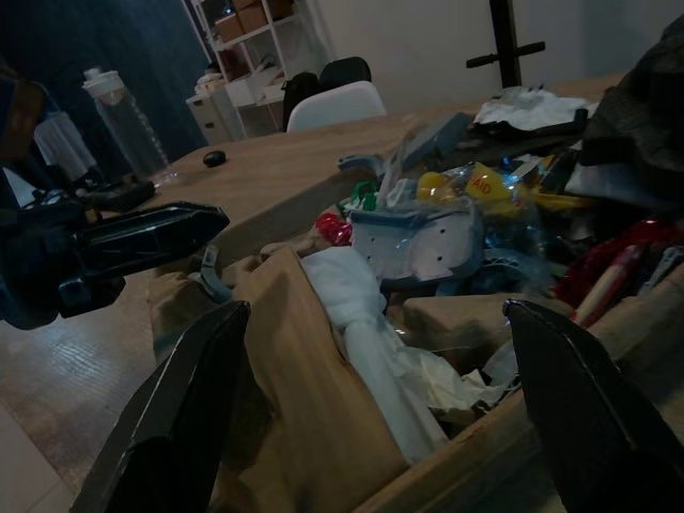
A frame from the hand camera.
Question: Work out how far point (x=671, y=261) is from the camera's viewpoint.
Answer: approximately 16.5 centimetres

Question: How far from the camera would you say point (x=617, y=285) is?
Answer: approximately 17.6 centimetres

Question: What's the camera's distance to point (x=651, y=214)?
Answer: approximately 19.1 centimetres

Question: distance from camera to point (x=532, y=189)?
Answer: approximately 22.0 centimetres

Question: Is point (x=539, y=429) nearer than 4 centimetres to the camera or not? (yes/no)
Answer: no

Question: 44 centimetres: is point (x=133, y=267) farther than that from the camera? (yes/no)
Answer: no

